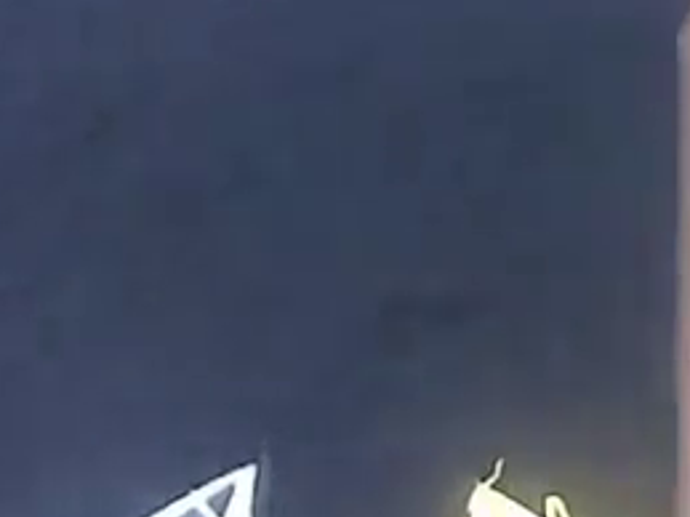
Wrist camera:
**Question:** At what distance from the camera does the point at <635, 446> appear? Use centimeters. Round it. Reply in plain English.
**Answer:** Seen from the camera, the point at <635, 446> lies at a depth of 21cm.

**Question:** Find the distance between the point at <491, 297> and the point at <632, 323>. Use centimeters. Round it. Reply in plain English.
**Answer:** The distance from the point at <491, 297> to the point at <632, 323> is 3cm.

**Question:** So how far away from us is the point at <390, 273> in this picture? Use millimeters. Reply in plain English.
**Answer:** In camera coordinates, the point at <390, 273> has a depth of 229mm.

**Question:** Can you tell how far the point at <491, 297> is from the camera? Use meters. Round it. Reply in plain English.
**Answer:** From where the picture was taken, the point at <491, 297> is about 0.23m away.

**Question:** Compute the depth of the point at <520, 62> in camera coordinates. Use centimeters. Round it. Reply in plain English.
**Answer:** From the lens, the point at <520, 62> is about 26cm away.

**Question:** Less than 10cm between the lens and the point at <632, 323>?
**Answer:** Nope

